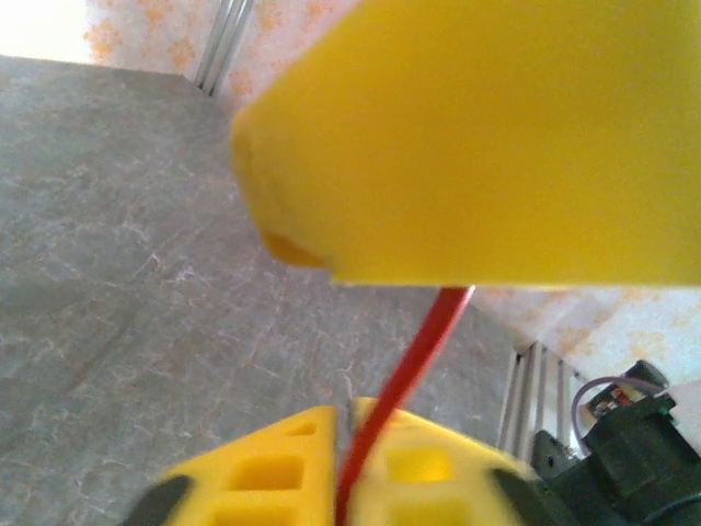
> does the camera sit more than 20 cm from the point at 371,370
yes
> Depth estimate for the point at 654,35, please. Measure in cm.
2.5
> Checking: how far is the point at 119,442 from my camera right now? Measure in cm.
25.5
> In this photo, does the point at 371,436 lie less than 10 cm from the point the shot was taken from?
yes
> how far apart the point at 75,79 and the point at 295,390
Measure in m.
0.494
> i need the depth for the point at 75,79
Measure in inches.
21.5
